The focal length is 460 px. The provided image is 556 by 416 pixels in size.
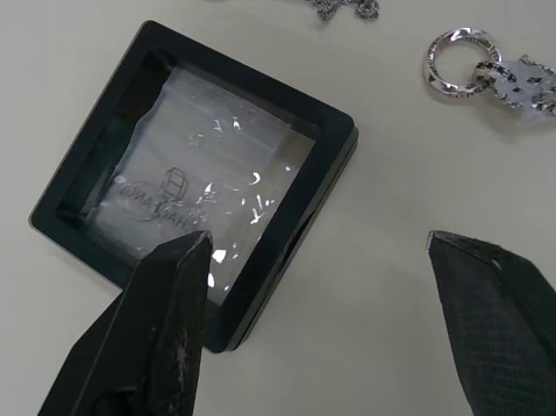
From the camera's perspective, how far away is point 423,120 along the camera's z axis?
0.136m

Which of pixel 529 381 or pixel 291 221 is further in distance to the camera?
pixel 291 221

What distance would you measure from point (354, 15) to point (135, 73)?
0.235ft

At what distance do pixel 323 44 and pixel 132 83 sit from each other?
0.203 feet

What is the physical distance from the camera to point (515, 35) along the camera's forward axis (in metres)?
0.132

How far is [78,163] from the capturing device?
0.466ft

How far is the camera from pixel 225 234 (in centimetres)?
14.2

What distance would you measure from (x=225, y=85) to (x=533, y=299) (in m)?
0.101

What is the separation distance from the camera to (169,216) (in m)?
0.148

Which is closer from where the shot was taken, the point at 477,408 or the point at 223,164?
the point at 477,408

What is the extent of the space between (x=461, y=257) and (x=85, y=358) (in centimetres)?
6.5

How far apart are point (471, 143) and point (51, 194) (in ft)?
0.422

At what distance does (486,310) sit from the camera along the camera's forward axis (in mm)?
74

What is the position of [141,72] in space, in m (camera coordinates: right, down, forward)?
(-0.042, -0.042, 0.141)

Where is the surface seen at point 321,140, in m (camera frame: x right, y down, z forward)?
(0.012, -0.019, 0.124)

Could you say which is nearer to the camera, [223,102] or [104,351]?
[104,351]

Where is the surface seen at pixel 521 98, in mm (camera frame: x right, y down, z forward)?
(67, -30, 124)

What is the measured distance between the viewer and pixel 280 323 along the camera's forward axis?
135 millimetres

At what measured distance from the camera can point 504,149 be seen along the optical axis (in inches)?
5.11

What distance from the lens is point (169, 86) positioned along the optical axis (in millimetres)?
148

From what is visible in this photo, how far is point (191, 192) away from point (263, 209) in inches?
1.01
